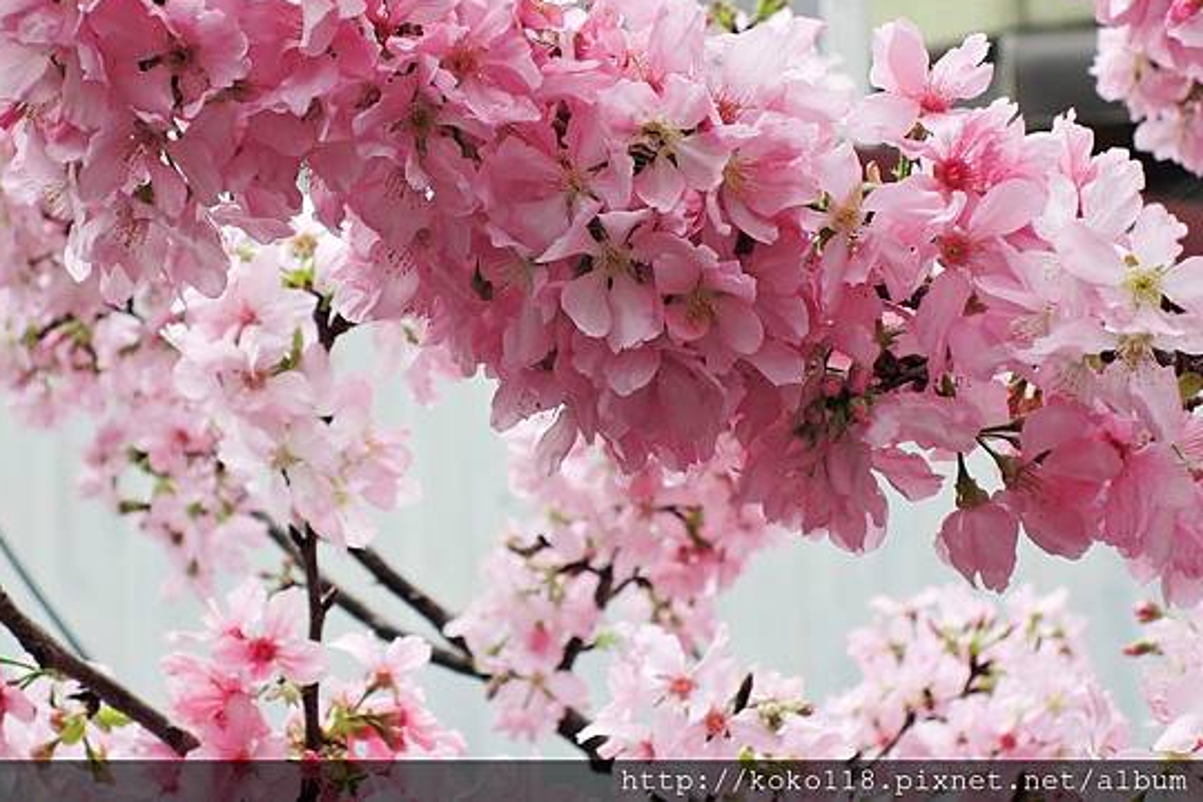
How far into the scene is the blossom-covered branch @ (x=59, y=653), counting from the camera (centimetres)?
about 104.2 cm
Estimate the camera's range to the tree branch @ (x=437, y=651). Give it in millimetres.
about 1303 mm
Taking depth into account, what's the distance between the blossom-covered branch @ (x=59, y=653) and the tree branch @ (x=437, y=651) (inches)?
about 11.5 in
